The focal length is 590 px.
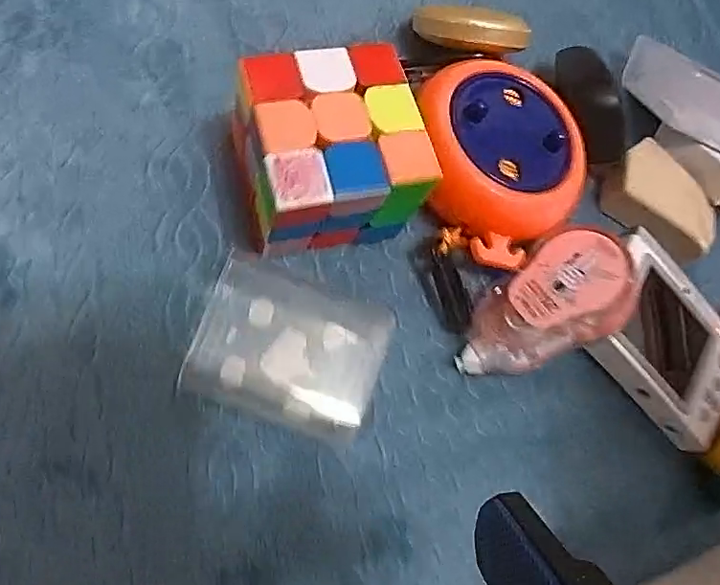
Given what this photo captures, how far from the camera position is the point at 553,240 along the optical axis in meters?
0.225

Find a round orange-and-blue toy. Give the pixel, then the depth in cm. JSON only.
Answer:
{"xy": [506, 141], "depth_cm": 21.7}

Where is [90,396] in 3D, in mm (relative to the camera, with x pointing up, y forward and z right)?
(-36, 188, -93)

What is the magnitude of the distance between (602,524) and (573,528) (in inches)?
0.63

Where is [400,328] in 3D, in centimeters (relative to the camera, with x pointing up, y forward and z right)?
(-1.3, 22.2, 1.5)

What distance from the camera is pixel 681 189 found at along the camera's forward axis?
251 millimetres

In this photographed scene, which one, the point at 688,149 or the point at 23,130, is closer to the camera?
the point at 23,130

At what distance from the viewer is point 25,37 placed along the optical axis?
214 mm

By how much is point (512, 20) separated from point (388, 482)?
19.7 centimetres

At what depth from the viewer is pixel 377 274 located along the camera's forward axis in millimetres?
226

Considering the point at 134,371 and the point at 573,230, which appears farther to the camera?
the point at 573,230

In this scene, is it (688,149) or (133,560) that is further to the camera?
(688,149)

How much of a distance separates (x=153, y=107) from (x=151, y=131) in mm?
11

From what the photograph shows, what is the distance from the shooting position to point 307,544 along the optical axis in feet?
0.639

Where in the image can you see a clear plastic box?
[285,351]

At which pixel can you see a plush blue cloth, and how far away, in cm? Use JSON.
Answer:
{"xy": [0, 151], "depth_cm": 20.0}

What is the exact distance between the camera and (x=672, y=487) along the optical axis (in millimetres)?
239

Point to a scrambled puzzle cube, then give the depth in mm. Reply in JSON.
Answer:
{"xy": [334, 141], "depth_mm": 177}

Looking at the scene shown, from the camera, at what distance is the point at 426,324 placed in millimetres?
225

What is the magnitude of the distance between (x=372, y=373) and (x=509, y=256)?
0.068 meters

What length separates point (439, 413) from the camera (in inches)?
8.60
